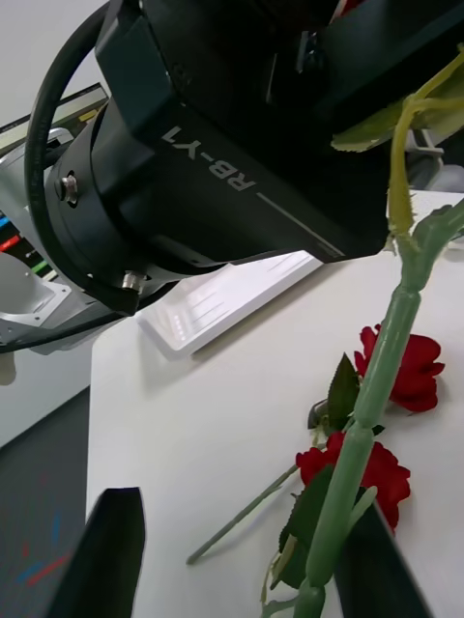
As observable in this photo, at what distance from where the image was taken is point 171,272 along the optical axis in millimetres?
172

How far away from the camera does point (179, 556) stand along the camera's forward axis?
36.6 centimetres

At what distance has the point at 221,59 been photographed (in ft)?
0.322

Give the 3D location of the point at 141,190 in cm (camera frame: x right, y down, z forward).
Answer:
(-3.0, -4.2, 13.2)

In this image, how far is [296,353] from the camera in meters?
0.514

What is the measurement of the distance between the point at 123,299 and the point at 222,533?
288 millimetres

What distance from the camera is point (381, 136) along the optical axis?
106mm

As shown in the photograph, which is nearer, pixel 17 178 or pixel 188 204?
pixel 188 204

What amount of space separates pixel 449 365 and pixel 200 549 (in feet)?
0.987

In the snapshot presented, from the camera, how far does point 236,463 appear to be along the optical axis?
16.51 inches

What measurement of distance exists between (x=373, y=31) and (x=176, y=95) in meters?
0.055

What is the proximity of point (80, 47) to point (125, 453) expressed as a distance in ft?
1.719

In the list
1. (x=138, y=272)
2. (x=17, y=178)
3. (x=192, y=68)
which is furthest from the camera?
(x=17, y=178)

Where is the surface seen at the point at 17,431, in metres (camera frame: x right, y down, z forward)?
(-1.391, 0.805, 2.504)

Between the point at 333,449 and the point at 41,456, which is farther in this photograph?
the point at 41,456

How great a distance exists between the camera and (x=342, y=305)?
54.3 centimetres

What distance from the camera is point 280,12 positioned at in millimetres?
105
